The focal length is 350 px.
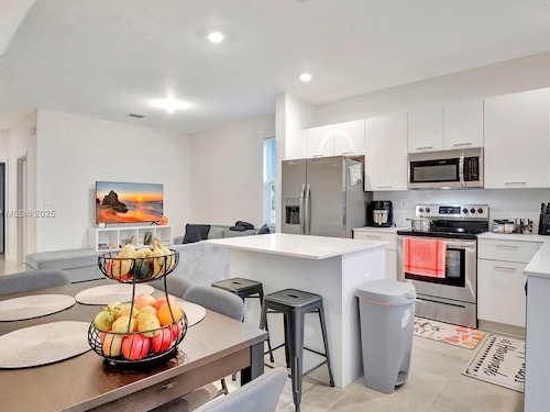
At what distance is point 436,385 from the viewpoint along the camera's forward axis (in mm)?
2375

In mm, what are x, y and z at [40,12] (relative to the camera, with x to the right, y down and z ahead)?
(-1846, -1518, 2736)

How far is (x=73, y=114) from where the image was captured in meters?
5.73

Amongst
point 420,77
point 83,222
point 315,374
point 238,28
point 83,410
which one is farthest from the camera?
point 83,222

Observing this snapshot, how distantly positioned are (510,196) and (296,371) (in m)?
3.07

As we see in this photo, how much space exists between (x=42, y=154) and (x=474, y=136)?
593 centimetres

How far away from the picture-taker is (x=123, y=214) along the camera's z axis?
627cm

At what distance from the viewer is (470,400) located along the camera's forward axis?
220cm

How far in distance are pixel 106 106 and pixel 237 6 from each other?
3489mm

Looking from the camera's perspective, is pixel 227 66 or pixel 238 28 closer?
pixel 238 28

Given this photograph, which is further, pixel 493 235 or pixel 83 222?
pixel 83 222

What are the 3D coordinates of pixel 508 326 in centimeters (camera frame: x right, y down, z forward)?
(218, 113, 330)

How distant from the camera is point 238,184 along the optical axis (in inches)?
254

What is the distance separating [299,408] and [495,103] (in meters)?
3.36

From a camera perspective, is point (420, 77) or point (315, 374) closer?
point (315, 374)

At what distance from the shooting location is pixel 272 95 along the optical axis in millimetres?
4804

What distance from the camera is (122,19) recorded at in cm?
284

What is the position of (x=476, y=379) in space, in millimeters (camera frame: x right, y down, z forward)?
(1411, 1218, 2458)

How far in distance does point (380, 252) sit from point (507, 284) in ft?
4.92

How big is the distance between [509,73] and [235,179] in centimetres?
430

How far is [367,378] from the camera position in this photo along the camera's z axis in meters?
2.32

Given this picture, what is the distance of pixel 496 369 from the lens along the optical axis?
8.55ft

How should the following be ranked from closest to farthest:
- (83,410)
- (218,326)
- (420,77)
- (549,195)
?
(83,410), (218,326), (549,195), (420,77)
